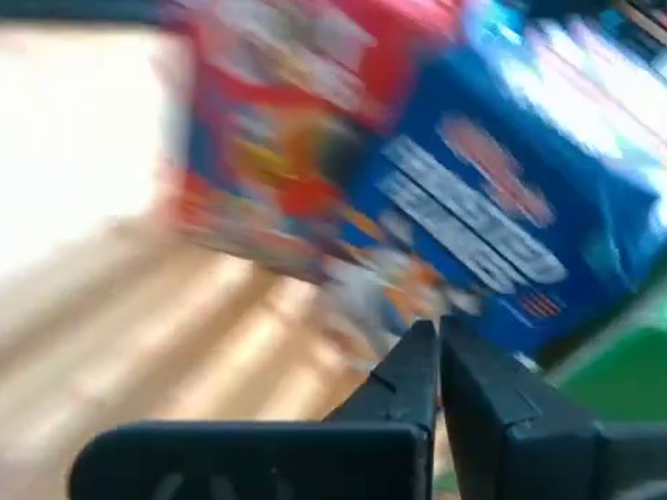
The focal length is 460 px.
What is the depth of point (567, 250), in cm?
11.6
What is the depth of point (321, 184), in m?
0.147
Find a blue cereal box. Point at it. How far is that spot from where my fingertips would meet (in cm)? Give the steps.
Where the fingertips would meet: pixel (442, 332), depth ≈ 10.9 cm
Blue cereal box: pixel (519, 206), depth ≈ 11.7 cm
Ahead = object depth − fingertip depth = 11.7 − 10.9 = 0.8 cm
Right of the fingertips ≈ 2.1 cm
Down from the fingertips ≈ -3.1 cm
Straight-line distance = √(ahead² + right² + down²) = √(0.8² + 2.1² + (-3.1)²) = 3.8 cm
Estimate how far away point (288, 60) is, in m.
0.131
